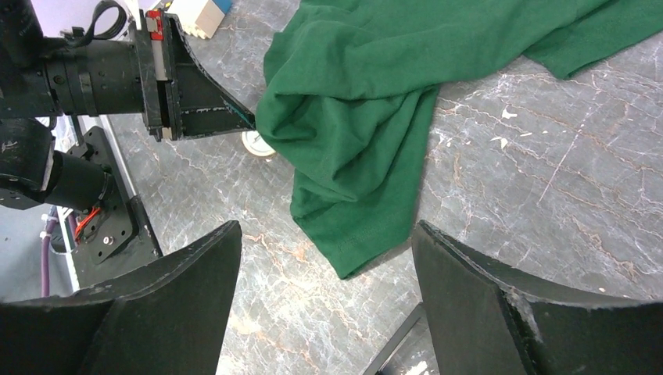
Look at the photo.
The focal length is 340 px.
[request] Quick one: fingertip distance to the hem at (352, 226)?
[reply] It measures 140 mm.
